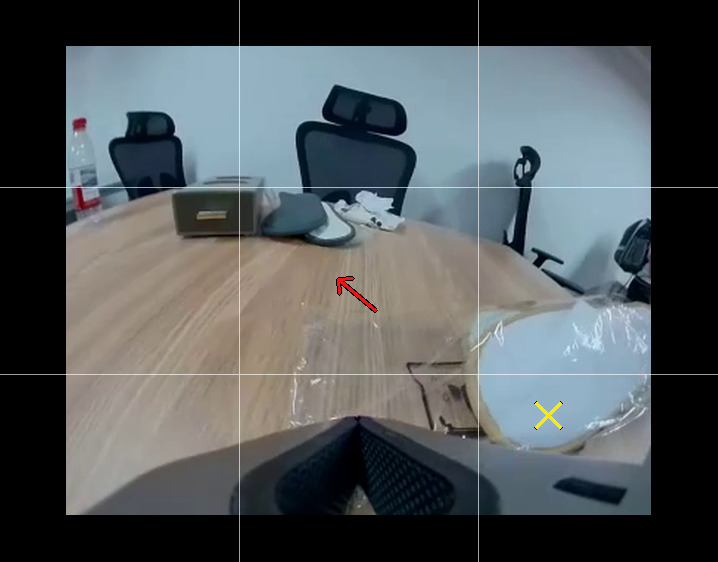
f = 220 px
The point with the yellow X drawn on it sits 112 mm from the camera.
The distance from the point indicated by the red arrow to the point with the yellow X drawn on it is 231 mm.
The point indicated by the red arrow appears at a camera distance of 250 mm.
